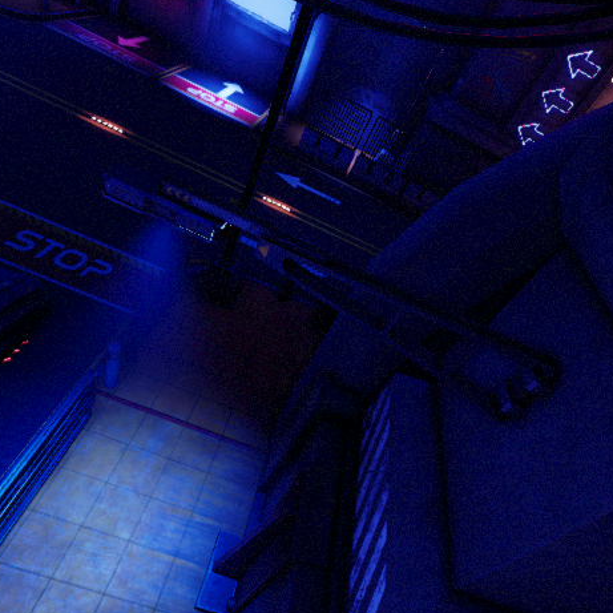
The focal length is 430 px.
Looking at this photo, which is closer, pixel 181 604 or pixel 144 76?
pixel 181 604

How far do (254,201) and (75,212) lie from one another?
19.4 feet

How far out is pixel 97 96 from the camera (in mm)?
16498

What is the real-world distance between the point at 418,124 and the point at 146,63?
13.2 meters

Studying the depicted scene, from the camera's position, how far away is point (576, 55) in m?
17.0

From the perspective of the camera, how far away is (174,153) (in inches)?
615

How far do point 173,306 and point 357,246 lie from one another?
8045 mm

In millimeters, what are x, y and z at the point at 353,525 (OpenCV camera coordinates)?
(511, 2407, 4487)

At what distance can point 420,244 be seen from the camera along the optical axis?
202 inches

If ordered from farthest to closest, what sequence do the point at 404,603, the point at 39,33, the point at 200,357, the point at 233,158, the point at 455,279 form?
1. the point at 39,33
2. the point at 233,158
3. the point at 200,357
4. the point at 455,279
5. the point at 404,603

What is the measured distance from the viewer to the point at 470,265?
4626 mm

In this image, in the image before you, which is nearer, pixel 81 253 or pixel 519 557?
pixel 519 557

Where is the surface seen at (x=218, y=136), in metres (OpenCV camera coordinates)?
(-3.58, -6.93, 18.14)

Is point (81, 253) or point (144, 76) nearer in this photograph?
point (81, 253)

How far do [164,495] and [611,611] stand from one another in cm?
604

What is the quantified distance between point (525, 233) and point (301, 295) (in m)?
8.41

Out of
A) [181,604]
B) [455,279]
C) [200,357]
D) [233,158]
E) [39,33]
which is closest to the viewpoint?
[455,279]

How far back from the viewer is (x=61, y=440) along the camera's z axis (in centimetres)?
648

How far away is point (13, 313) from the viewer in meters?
7.18

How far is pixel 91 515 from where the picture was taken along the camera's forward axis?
6195 millimetres

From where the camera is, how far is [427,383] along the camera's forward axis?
15.5 feet

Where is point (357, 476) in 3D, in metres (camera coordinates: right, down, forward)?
(0.61, 2.06, 4.98)

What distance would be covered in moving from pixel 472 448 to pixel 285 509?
2314 millimetres
